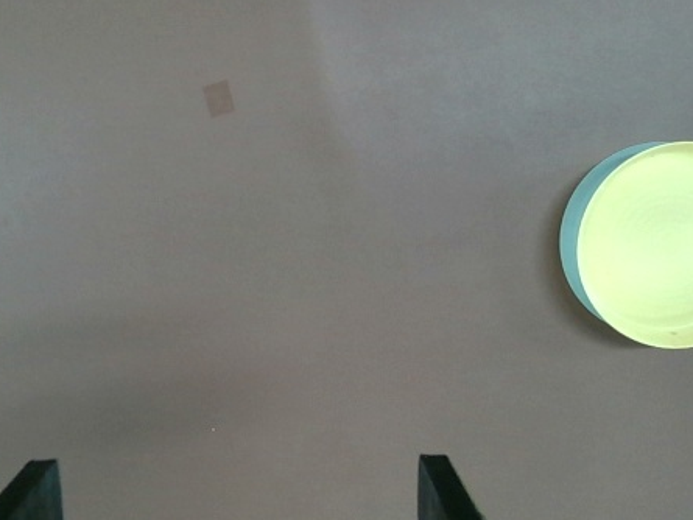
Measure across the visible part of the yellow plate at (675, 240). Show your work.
Actual size ≈ 18.8 cm
Edges: (675, 144), (675, 347)
Apparent size = 347 - 144 = 203 px
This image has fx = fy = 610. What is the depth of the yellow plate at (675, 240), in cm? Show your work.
Depth = focal length * actual size / apparent size = 610 * 18.8 / 203 = 56.5 cm
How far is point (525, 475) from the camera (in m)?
0.59
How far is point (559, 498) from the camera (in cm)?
59.0
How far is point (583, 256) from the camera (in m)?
0.56
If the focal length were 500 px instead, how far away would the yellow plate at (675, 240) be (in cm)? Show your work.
Depth = focal length * actual size / apparent size = 500 * 18.8 / 203 = 46.3 cm
